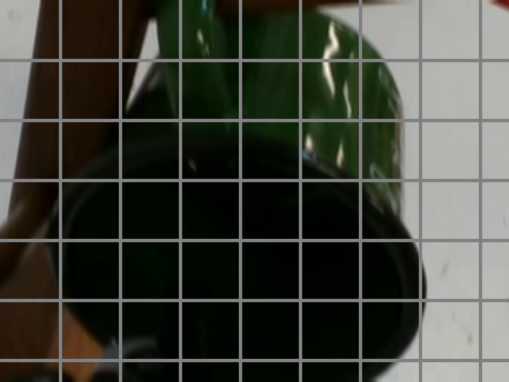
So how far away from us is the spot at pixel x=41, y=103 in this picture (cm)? 21.1 cm
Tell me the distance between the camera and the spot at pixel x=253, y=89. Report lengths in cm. 18.9 cm
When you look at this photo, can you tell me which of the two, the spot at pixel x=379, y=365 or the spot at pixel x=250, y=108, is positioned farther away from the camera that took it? The spot at pixel x=379, y=365
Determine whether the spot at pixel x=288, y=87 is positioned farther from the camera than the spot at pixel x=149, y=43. Nope
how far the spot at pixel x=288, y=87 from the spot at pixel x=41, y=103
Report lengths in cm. 6.4 cm
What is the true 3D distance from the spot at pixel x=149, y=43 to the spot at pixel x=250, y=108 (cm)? 43.6 cm
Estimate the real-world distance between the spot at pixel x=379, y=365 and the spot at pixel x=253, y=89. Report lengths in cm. 7.7 cm
